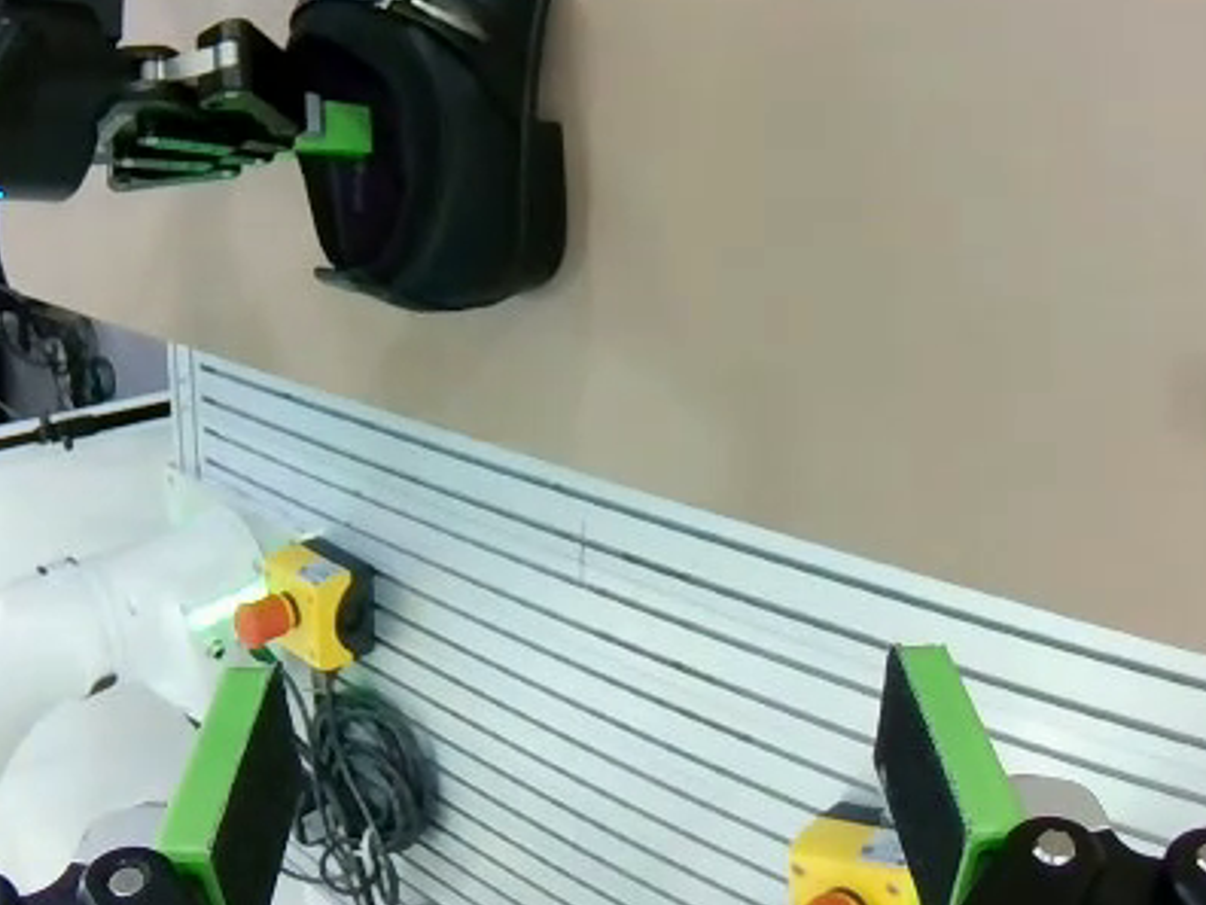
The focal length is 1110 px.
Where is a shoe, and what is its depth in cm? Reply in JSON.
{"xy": [424, 7], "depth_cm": 40.2}
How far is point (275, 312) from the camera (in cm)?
63.0
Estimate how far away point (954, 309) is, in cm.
36.2
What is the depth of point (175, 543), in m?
0.91
